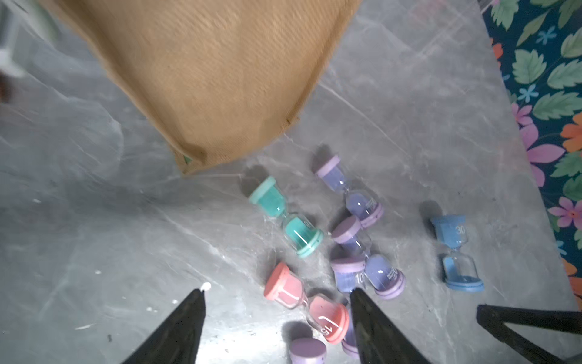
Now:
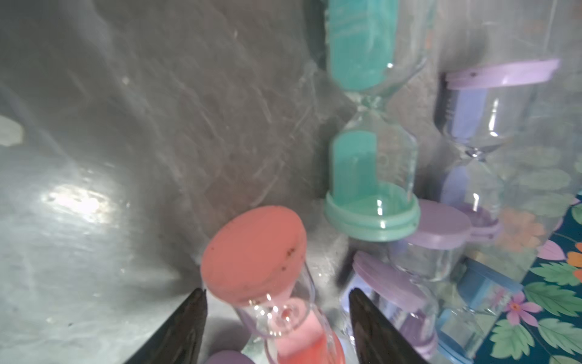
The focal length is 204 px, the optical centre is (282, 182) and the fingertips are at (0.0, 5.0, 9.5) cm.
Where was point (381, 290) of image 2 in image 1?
[337, 269]
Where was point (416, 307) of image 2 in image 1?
[362, 268]
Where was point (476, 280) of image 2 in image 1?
[439, 229]
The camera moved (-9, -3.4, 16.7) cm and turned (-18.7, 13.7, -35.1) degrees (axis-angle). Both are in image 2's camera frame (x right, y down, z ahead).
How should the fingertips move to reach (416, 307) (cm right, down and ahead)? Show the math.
Same point in image 1: (362, 268)
Lens distortion: small
Without the rotation = (362, 268) rotated by (18.7, -13.7, 35.1) degrees = (271, 211)
Parallax in x = 271 - 416 = -145 px
Pixels from centre = 271 - 282 = -11 px
Depth = (focal length * move right - pixels from centre * move ahead) / parallax = (204 * (-9) - (-11) * 16.7) / (-145) = (-1836 - (-183.7)) / (-145) = -1652.3 / (-145) = 11.4 cm
Right of the camera ≈ 7.6 cm
Down from the camera ≈ 6.6 cm
Offset = (right, down, depth) - fingertips = (7.6, 6.6, 11.4) - (0.0, 5.0, 9.5) = (7.6, 1.6, 1.9) cm
Between the fingers? no
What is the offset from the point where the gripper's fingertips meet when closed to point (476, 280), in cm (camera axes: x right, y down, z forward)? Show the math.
Same point in image 1: (439, 229)
Lens distortion: small
Without the rotation = (439, 229) rotated by (18.7, -13.7, 35.1) degrees = (341, 217)
Parallax in x = 341 - 476 = -135 px
Pixels from centre = 341 - 282 = 59 px
Depth = (focal length * move right - pixels from centre * move ahead) / parallax = (204 * (-9) - 59 * 16.7) / (-135) = (-1836 - 985.3) / (-135) = -2821.3 / (-135) = 20.9 cm
Right of the camera ≈ 20.0 cm
Down from the camera ≈ 9.4 cm
Offset = (right, down, depth) - fingertips = (20.0, 9.4, 20.9) - (0.0, 5.0, 9.5) = (20.0, 4.4, 11.4) cm
Between the fingers? no
